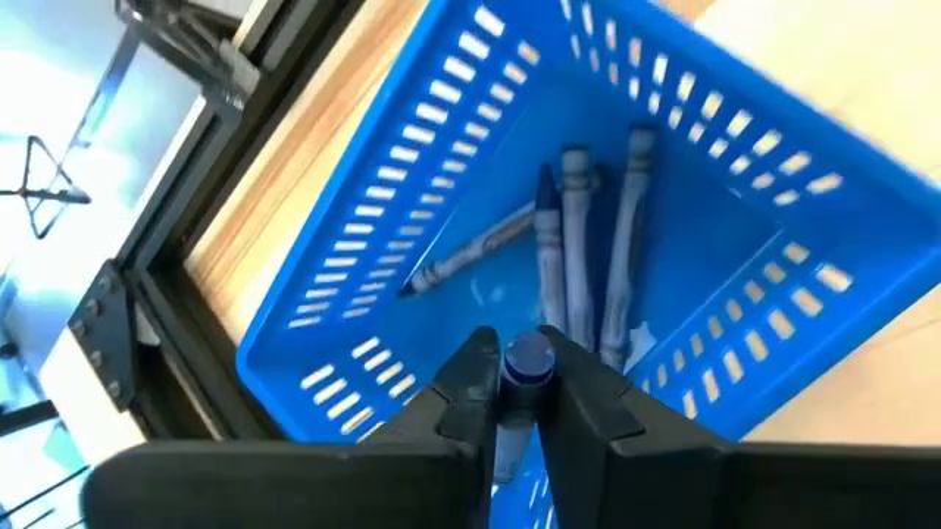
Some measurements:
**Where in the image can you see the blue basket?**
(368, 234)

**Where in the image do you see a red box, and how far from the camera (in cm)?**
Not found.

